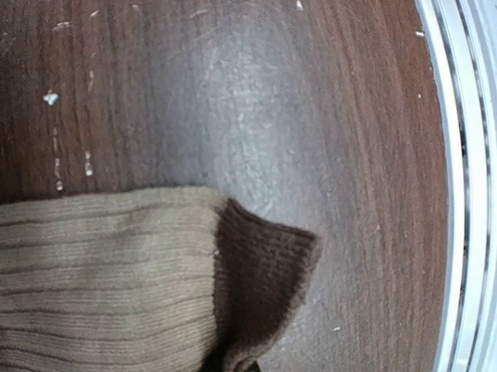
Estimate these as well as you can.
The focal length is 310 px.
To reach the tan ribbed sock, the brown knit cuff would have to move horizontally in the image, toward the left.
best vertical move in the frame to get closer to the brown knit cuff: up
